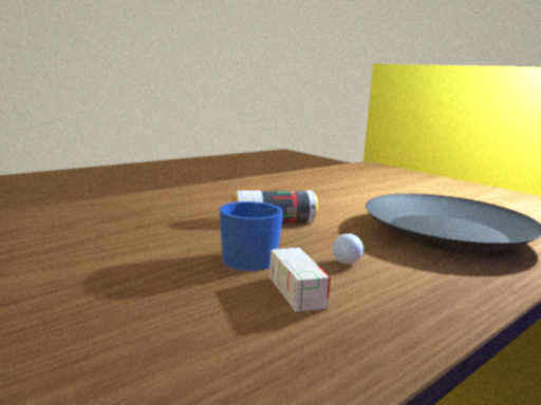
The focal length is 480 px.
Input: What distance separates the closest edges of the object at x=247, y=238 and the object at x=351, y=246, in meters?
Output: 0.071 meters
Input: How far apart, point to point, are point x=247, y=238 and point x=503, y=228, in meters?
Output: 0.460 meters
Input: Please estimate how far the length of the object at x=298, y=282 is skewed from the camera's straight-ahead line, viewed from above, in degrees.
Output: 19°
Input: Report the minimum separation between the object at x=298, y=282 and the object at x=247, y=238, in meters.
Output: 0.021 meters
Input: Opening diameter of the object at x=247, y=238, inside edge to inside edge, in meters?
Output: 0.070 meters
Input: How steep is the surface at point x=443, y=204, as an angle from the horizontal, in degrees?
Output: 35°
